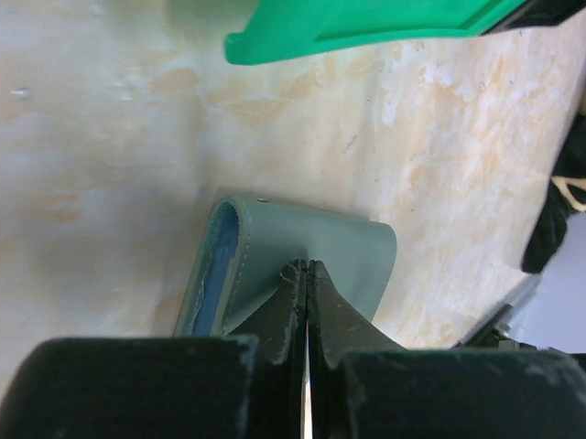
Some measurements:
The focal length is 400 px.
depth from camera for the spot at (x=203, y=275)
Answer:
~132 mm
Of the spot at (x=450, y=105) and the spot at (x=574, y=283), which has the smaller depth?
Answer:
The spot at (x=450, y=105)
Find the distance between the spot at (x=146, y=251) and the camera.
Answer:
~119 mm
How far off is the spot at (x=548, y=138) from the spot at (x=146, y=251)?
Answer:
~473 mm
